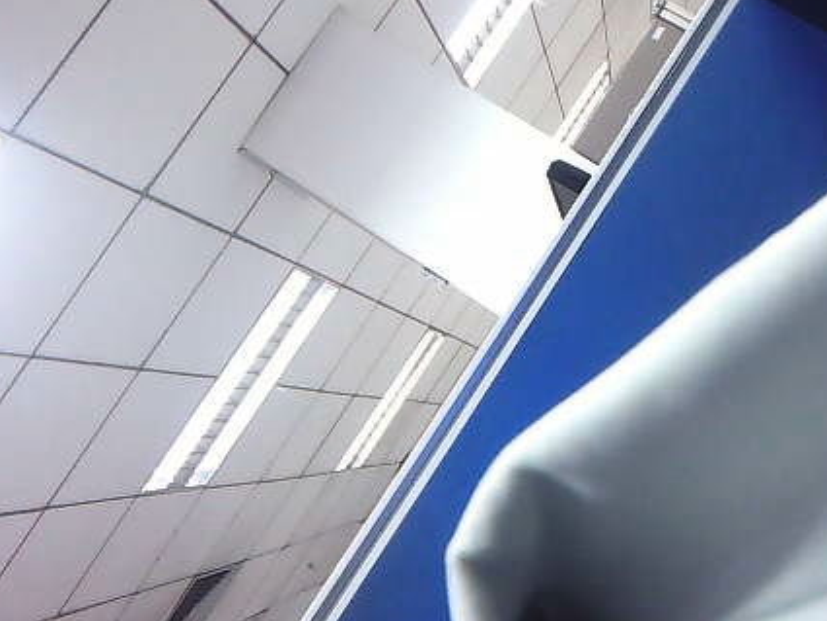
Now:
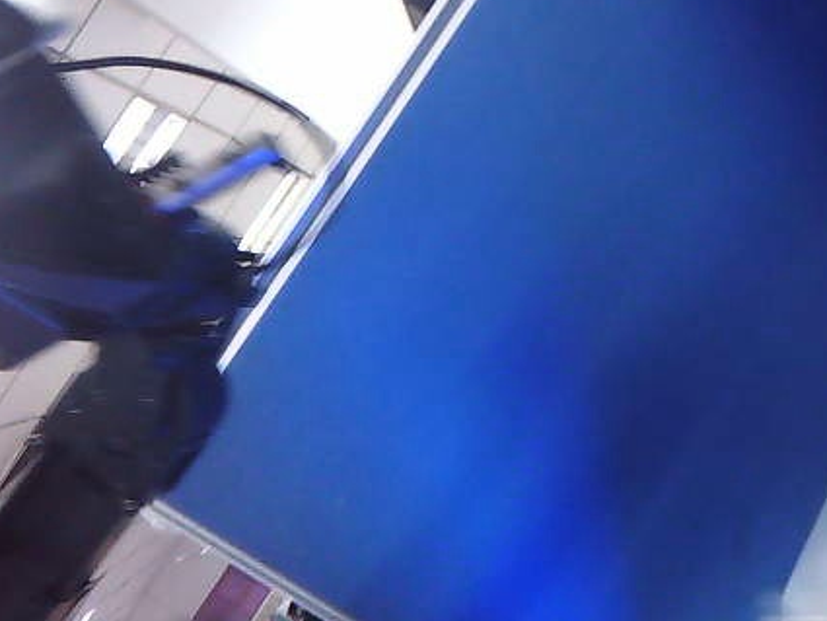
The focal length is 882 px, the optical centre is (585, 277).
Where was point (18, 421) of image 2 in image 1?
[174, 580]
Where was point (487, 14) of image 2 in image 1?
[634, 192]
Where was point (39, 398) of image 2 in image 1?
[193, 556]
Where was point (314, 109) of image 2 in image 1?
[454, 274]
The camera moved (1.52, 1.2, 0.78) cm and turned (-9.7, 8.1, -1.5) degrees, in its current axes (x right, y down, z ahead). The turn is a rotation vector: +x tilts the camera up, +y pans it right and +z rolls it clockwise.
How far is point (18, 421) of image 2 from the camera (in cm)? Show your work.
Same point in image 1: (174, 580)
Lens distortion: small
With the camera's turn undone = (174, 580) rotated by (9.7, -8.1, 1.5) degrees = (26, 425)
Shift in x = 26 - 18 = 8 px, too small to triangulate
Estimated depth: about 309.8 cm
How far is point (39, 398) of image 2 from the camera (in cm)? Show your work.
Same point in image 1: (193, 556)
Lens distortion: small
With the camera's turn undone = (193, 556) rotated by (9.7, -8.1, 1.5) degrees = (46, 401)
Shift in x = 46 - 39 = 7 px, too small to triangulate
Estimated depth: about 315.8 cm
